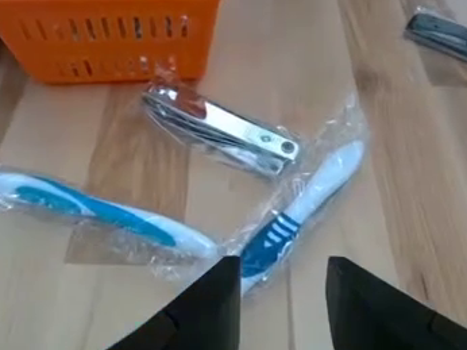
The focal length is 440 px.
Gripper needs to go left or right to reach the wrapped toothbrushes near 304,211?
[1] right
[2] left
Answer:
1
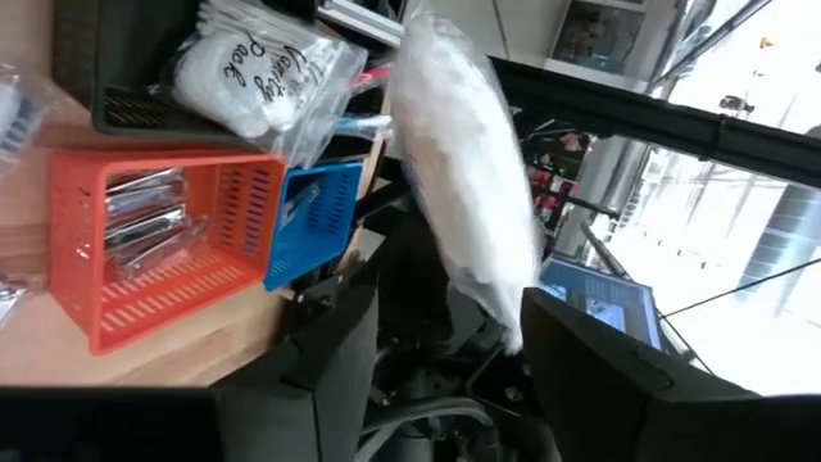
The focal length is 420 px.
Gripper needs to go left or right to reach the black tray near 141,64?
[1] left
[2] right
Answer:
1
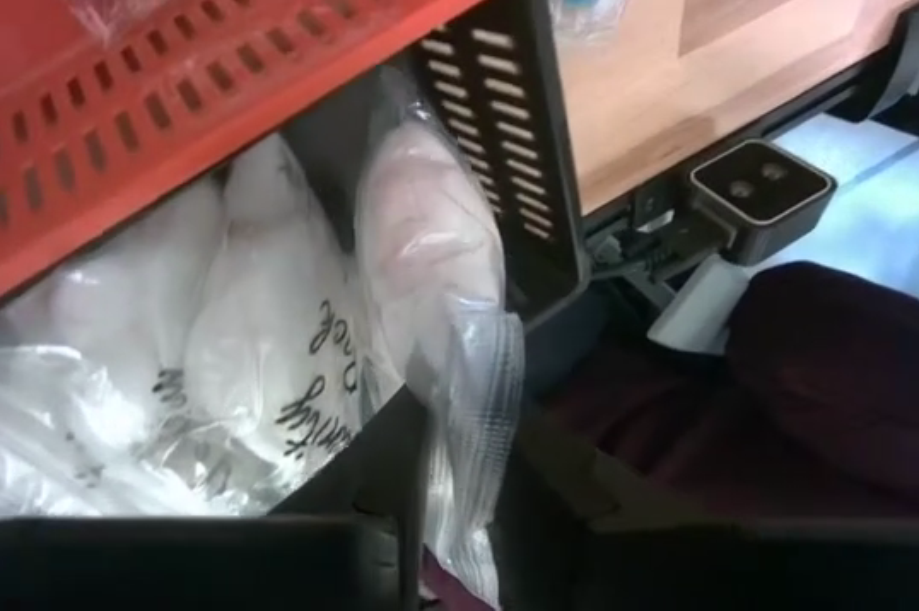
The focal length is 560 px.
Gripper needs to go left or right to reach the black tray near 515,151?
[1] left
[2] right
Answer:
2
